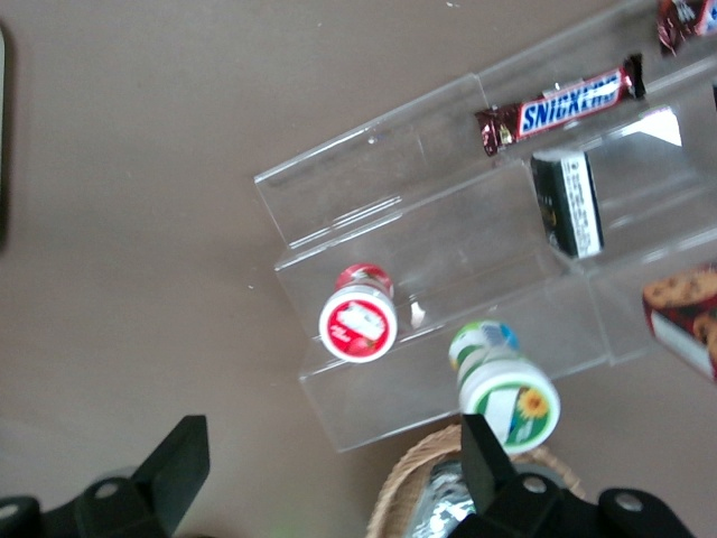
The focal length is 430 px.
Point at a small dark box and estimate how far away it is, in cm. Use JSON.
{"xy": [567, 205], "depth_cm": 30.4}
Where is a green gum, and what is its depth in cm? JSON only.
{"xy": [506, 398], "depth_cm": 24.8}
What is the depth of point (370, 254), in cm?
38.1
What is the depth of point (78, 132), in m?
0.450
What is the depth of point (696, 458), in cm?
51.4
